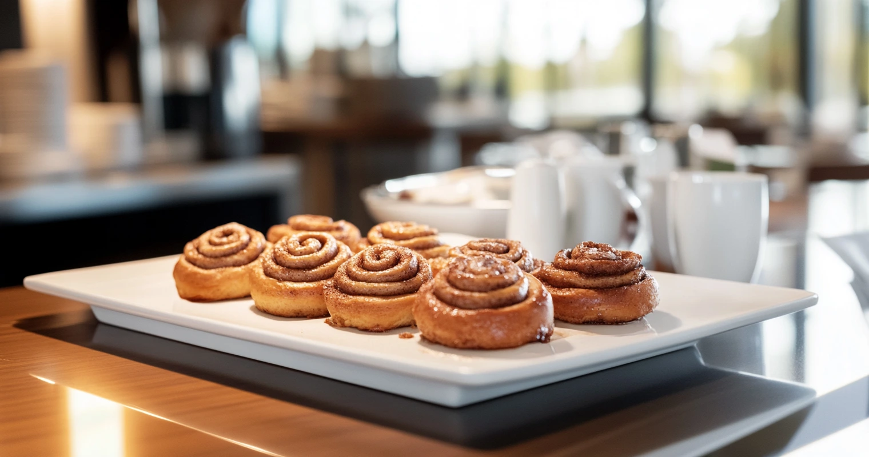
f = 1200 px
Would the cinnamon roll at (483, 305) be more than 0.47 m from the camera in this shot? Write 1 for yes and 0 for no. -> 1
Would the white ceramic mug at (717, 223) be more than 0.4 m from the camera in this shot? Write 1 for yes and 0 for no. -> 1
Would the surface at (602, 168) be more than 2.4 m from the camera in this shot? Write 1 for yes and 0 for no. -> 0
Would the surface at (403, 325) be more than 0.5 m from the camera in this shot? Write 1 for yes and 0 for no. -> 1
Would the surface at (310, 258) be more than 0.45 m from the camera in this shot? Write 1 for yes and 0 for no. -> 1
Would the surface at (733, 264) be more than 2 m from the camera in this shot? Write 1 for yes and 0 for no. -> 0
